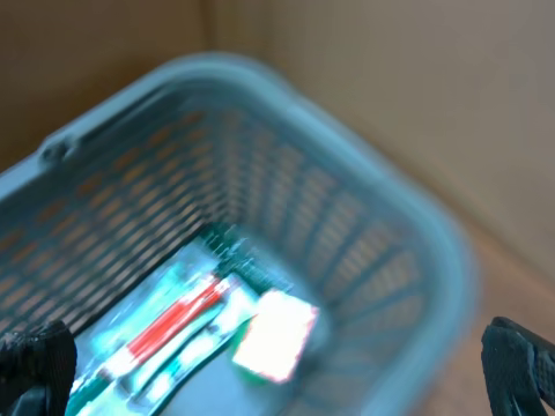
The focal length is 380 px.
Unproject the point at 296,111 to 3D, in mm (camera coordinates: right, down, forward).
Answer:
(15, -74, 287)

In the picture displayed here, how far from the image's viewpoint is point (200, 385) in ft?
1.427

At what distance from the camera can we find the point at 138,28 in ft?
1.357

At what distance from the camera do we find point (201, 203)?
1.490 feet

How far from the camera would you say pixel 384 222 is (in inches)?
11.63

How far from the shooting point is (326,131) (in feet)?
0.946

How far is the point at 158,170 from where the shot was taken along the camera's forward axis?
1.173ft

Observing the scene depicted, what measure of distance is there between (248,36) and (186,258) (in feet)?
1.116

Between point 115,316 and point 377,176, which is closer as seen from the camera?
point 377,176

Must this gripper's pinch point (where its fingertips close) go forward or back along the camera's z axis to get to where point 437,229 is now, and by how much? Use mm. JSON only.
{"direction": "forward", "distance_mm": 167}

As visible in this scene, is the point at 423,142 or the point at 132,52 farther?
the point at 423,142

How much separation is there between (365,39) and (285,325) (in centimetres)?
38.3

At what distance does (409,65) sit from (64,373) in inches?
19.71

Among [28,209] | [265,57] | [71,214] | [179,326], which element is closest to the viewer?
[28,209]

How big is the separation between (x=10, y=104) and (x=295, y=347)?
361mm

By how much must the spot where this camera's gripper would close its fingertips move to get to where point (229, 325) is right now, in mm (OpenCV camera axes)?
(-59, 107, 358)

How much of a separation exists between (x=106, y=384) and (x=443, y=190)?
0.532 metres

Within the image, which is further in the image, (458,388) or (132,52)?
(458,388)

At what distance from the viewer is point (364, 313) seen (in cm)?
37.6

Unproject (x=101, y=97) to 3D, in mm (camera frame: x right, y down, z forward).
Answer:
(-202, -127, 433)

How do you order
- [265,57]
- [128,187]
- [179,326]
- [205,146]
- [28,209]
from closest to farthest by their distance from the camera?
[28,209] → [128,187] → [205,146] → [179,326] → [265,57]

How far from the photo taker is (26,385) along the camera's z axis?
0.071m

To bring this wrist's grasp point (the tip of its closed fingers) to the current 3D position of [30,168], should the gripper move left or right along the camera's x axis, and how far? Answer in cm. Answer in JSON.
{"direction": "left", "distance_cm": 17.1}

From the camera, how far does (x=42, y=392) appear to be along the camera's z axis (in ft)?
0.249

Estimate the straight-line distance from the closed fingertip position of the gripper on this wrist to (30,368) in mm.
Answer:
54

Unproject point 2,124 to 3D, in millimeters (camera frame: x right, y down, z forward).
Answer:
(-270, -83, 373)

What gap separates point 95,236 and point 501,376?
348 mm
